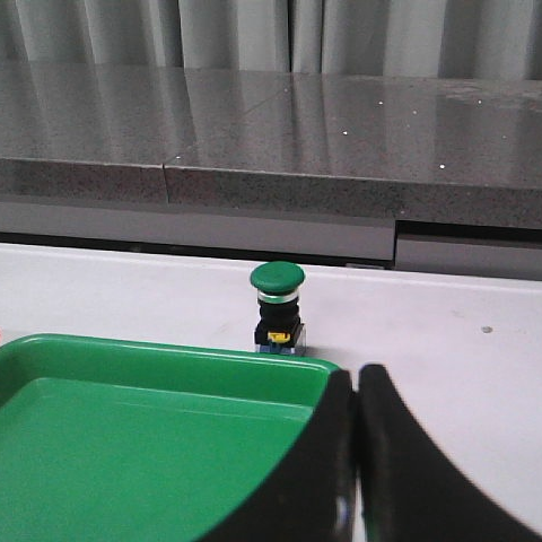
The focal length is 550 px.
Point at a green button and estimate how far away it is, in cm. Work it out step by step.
Pixel: (273, 277)
Endpoints: (250, 277), (304, 277)
Size in the image = 304 - 250 = 54 px
Physical size ≈ 3.7 cm
Distance = focal length * physical size / size in the image = 550 * 3.7 / 54 = 37.7 cm
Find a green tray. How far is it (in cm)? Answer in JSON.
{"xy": [128, 440], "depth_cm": 35.0}
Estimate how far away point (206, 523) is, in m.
0.297
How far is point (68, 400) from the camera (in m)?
0.382
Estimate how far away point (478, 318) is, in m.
0.483
